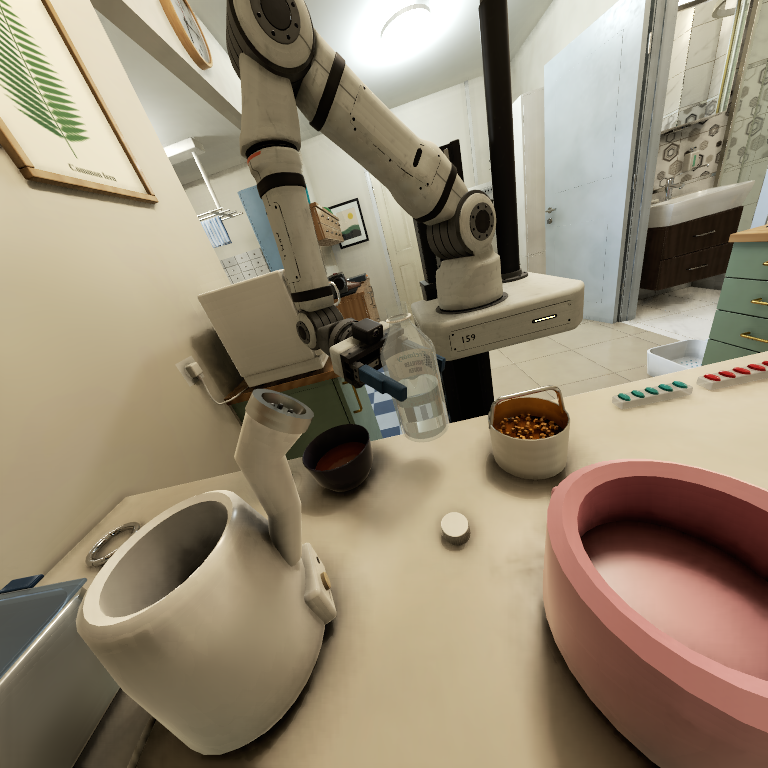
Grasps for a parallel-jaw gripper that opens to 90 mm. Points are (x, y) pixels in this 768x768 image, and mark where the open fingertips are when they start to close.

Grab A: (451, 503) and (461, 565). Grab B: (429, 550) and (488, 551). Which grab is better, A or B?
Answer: A

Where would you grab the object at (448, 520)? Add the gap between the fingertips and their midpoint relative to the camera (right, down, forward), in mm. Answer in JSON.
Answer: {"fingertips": [[433, 535], [478, 527]], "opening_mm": 52, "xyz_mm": [85, 174, 321]}

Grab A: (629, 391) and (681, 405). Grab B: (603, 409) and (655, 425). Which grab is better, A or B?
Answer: A

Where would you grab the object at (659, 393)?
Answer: [[652, 384], [684, 404]]

